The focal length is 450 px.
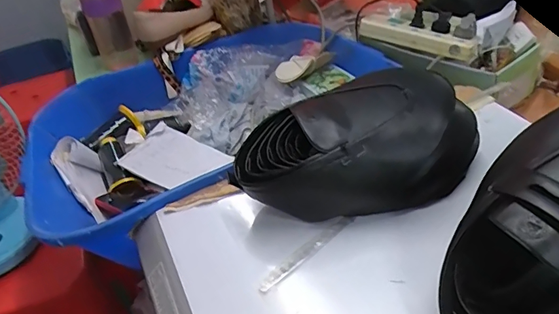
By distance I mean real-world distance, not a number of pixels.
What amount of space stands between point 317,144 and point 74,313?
696 mm

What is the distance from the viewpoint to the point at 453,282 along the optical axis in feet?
1.226

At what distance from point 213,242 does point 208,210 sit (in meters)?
0.056

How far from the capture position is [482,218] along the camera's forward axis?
0.365 m

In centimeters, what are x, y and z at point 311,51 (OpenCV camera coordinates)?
(6.8, -22.5, 96.1)

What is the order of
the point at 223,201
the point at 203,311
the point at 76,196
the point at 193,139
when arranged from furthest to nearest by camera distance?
the point at 193,139, the point at 76,196, the point at 223,201, the point at 203,311

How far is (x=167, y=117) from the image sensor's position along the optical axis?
2.963 feet

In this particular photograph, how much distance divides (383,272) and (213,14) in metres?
0.709

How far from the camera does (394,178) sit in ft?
1.556

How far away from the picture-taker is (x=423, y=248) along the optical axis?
456mm

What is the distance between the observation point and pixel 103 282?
897 mm

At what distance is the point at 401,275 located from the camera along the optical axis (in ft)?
1.444

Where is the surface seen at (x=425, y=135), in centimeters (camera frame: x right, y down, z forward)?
(15.1, -2.3, 46.8)

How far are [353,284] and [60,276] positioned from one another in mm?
670

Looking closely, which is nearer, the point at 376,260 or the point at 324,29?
the point at 376,260

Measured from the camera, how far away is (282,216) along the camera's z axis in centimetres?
51.4

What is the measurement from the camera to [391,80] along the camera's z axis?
1.739 feet

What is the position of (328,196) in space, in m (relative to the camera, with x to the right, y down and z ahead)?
(0.054, 0.043, 0.492)

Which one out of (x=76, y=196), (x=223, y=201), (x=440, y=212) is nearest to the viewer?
(x=440, y=212)

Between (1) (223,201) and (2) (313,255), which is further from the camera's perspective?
(1) (223,201)

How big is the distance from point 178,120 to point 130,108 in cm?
10.1

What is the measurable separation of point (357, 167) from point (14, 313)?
2.407 feet

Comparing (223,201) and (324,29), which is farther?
(324,29)
